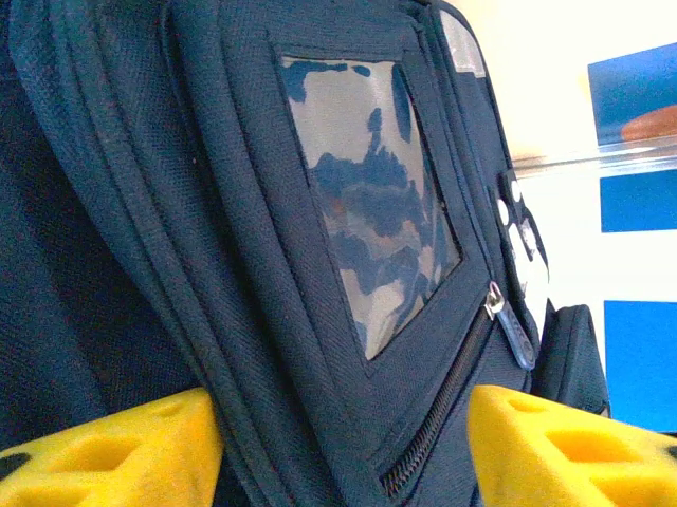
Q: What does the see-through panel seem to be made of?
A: It seems to be made of clear, flexible plastic.
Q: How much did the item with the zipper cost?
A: Can't tell from the photo.
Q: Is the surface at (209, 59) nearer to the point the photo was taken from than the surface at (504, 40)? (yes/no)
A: Yes
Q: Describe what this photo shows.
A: A close-up, tilted view shows a dark navy fabric item, with a clear window panel and a zipper. Two yellow gripper fingers reach in from the bottom edge. Pale and bright blue areas are visible on the right.
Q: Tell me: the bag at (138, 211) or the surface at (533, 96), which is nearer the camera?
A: The bag at (138, 211)
